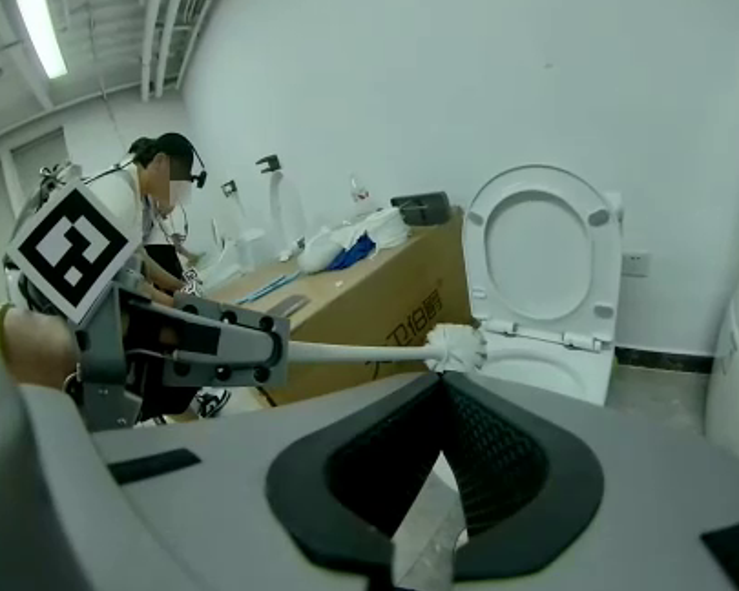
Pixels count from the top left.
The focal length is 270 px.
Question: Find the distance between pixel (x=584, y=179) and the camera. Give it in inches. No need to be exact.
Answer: Roughly 14 inches.

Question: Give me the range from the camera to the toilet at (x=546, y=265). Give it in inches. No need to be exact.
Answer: It's roughly 20 inches from the lens.

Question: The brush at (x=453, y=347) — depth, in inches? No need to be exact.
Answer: About 14 inches.

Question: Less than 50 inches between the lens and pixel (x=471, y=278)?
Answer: yes

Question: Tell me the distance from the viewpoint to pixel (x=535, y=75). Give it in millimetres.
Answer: Close to 484 millimetres.

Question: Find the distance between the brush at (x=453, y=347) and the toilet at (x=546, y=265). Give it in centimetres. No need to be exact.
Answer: Close to 33 centimetres.

